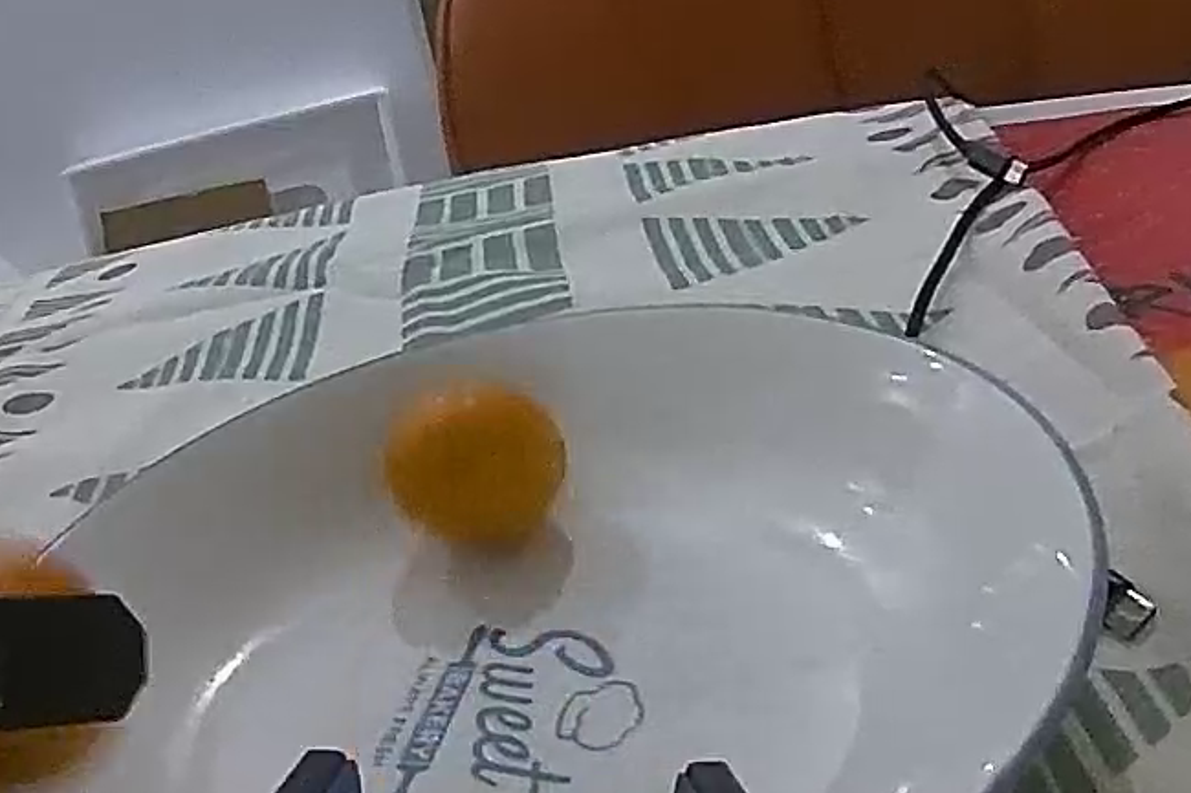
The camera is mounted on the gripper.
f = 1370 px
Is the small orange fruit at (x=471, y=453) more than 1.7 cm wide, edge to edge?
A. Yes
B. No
A. Yes
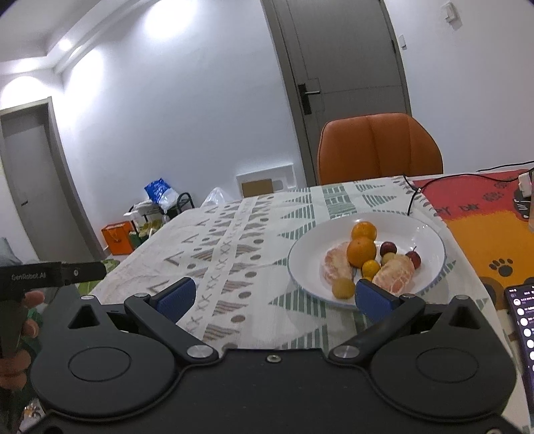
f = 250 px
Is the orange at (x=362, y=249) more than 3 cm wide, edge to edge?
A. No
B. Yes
B. Yes
